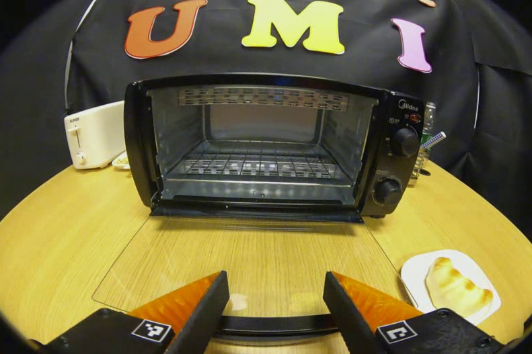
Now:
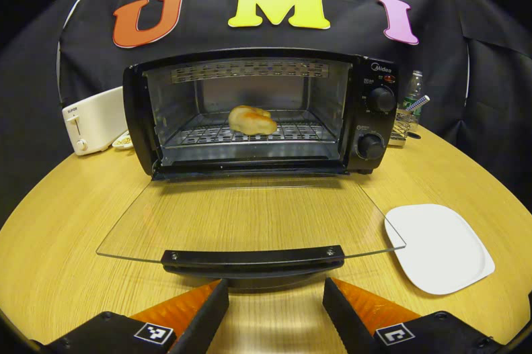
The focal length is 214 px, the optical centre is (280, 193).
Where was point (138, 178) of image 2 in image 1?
[137, 206]
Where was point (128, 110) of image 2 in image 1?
[128, 132]
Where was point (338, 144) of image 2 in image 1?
[354, 188]
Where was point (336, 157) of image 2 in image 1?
[351, 202]
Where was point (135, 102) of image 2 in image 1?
[136, 124]
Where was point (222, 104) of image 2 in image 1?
[231, 131]
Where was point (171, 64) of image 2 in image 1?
[179, 86]
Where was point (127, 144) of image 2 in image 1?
[127, 165]
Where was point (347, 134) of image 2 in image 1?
[365, 178]
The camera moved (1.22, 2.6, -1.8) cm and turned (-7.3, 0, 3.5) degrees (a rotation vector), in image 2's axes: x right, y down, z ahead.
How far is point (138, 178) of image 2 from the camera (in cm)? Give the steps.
In image 1: (137, 206)
Lens distortion: too large to triangulate
Depth ≈ 27.9 cm
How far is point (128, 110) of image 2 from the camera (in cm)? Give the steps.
In image 1: (128, 132)
Lens distortion: too large to triangulate
Depth ≈ 18.6 cm
